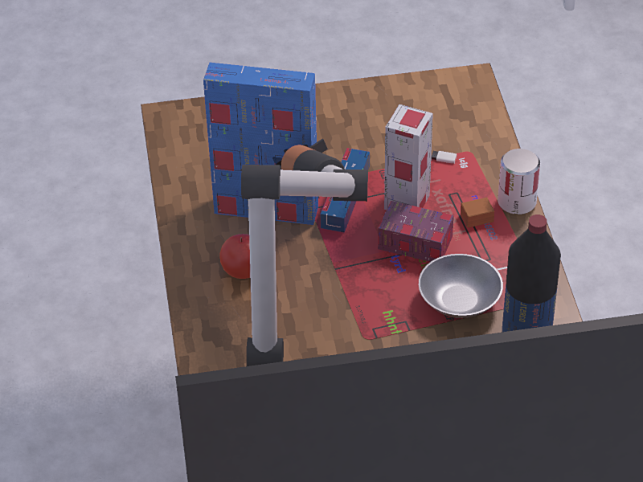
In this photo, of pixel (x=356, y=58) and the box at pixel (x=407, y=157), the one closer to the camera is the box at pixel (x=407, y=157).
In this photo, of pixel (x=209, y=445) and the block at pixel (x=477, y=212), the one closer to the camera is pixel (x=209, y=445).
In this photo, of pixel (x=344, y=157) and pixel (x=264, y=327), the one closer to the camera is pixel (x=264, y=327).
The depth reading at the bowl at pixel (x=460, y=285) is 3.24 meters.
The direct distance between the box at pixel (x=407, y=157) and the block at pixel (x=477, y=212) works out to 0.18 meters.
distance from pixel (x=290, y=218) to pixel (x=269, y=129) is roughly 0.22 meters
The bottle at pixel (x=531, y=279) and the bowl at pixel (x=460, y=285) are 0.30 meters apart.
